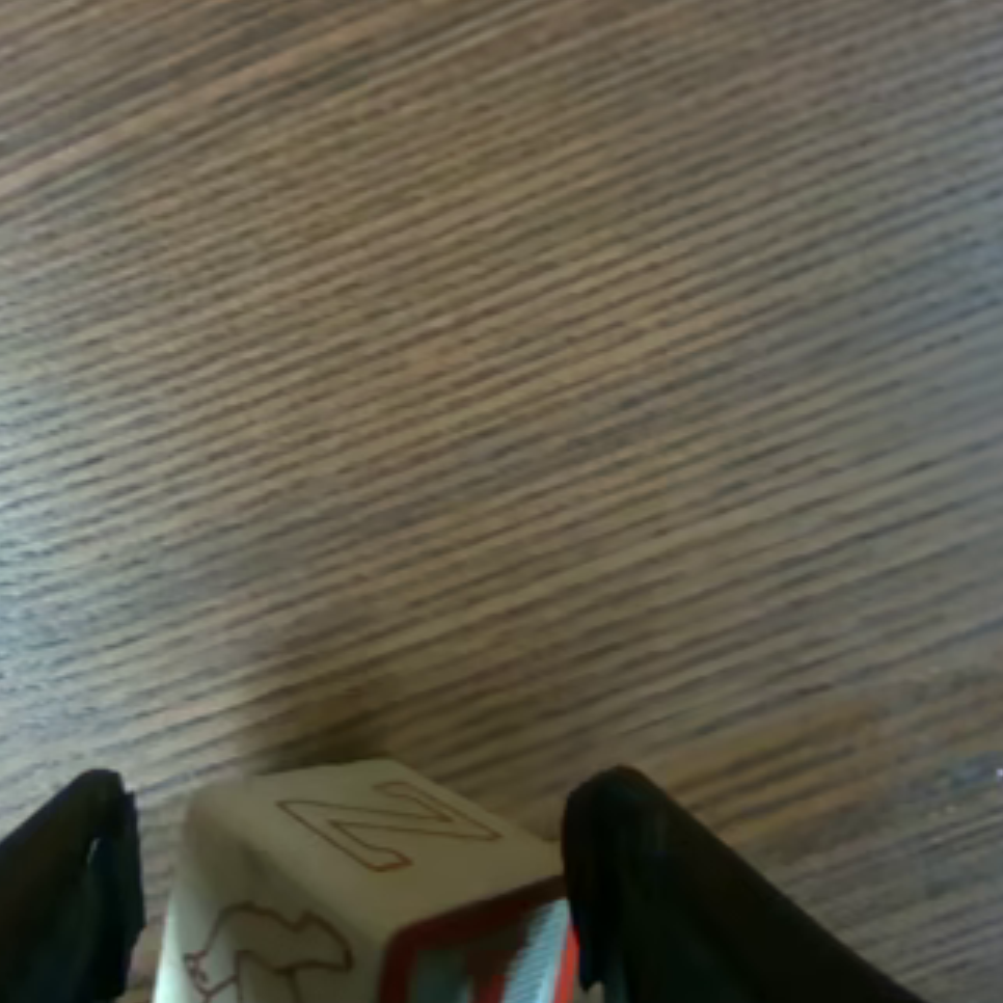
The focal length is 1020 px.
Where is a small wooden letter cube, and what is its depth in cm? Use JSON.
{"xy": [362, 911], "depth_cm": 8.4}
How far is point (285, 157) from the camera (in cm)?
12.1
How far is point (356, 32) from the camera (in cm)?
12.0
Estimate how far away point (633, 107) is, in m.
0.120
